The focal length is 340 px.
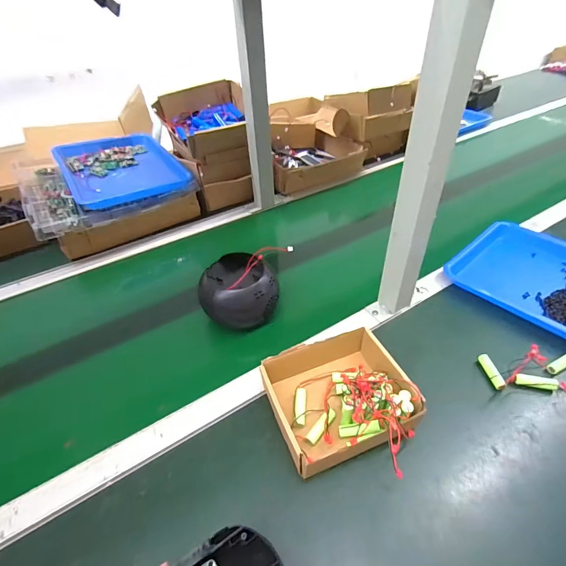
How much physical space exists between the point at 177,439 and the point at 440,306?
18.72 inches

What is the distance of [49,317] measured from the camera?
0.75 m

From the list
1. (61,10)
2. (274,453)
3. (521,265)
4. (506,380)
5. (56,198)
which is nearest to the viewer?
(274,453)

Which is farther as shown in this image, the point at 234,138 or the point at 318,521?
the point at 234,138

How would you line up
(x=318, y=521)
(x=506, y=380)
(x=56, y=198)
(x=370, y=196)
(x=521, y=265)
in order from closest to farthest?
(x=318, y=521)
(x=506, y=380)
(x=521, y=265)
(x=56, y=198)
(x=370, y=196)

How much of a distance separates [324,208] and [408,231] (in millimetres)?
594

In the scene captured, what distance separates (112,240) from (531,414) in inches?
31.85

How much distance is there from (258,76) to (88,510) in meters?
0.75

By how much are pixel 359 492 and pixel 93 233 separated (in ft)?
2.20

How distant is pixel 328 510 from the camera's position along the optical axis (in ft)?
1.23

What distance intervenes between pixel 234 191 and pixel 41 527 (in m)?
0.72

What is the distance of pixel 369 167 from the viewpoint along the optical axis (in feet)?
3.39

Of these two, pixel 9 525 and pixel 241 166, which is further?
pixel 241 166

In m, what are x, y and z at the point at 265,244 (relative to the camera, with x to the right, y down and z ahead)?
(-0.049, -0.110, 0.973)

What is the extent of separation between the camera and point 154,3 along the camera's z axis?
5.850 feet

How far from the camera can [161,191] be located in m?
0.80

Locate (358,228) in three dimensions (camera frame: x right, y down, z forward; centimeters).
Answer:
(24.0, -17.4, 108.9)

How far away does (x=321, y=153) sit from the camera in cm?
110.5

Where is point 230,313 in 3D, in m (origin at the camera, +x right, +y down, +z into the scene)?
(-0.080, 0.047, 0.528)

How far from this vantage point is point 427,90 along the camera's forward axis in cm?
37.3

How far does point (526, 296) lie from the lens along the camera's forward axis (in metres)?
0.60

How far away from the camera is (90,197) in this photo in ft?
2.41
